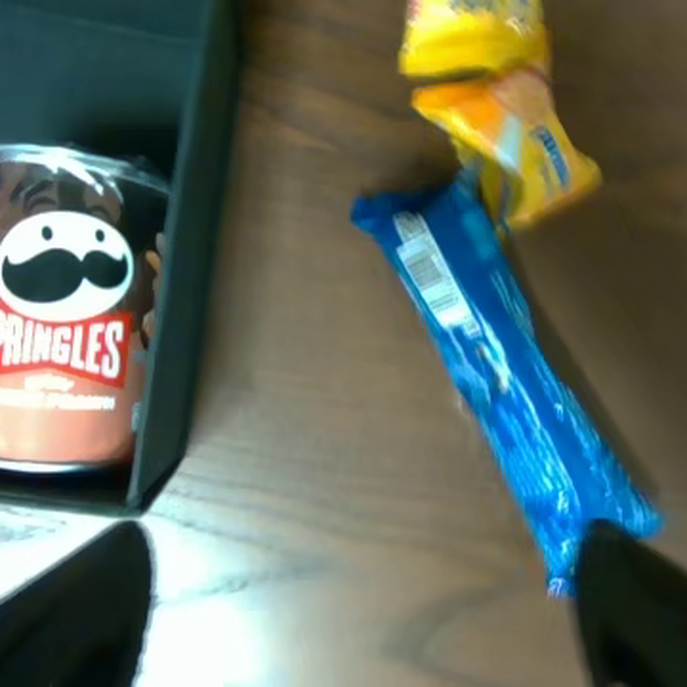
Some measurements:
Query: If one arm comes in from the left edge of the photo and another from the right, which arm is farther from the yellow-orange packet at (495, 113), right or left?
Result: Left
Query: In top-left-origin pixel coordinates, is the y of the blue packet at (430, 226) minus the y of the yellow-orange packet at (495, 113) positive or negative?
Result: Positive
